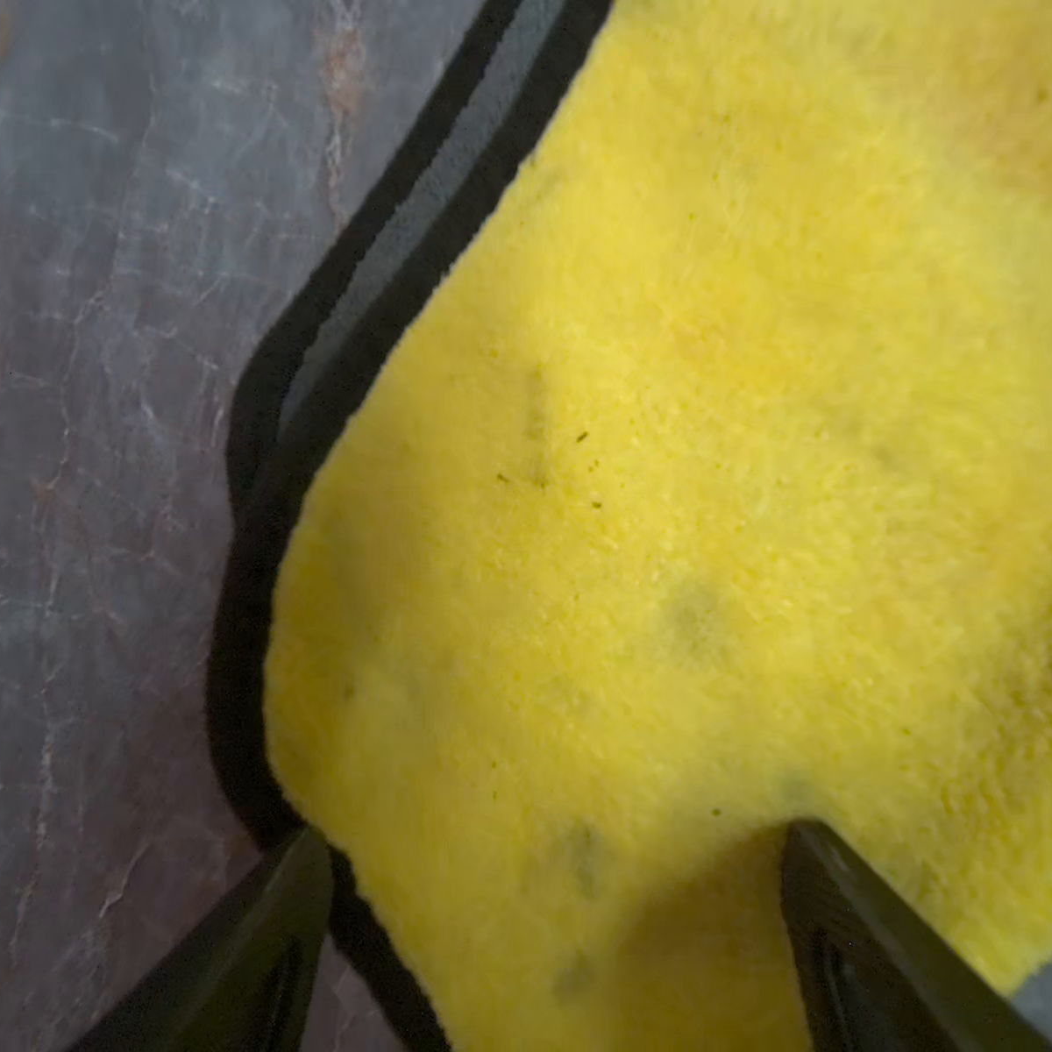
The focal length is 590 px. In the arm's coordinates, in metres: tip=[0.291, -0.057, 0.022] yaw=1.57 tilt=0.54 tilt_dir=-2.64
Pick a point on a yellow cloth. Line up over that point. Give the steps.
Yellow cloth: at (856, 487)
Spot straight below the gripper: (563, 841)
Gap right in the image ≈ 0.045 m
Gap up in the image ≈ 0.055 m
Image right, in the arm's axes = (cos(yaw), sin(yaw)) = (cos(1.57), sin(1.57)) = (0.001, 1.000)
Image up, in the arm's axes = (-sin(yaw), cos(yaw)) = (-1.000, 0.001)
Move = gap right * image right + gap up * image up = 0.045 * (0.001, 1.000) + 0.055 * (-1.000, 0.001) = (-0.055, 0.045) m
Goal = tip + move = (0.291, -0.057) + (-0.055, 0.045) = (0.236, -0.012) m
Length of the move = sqrt((-0.055)^2 + 0.045^2) = 0.071 m
Lined up to begin with (within 0.02 m)? 0.071 >= 0.02, so no
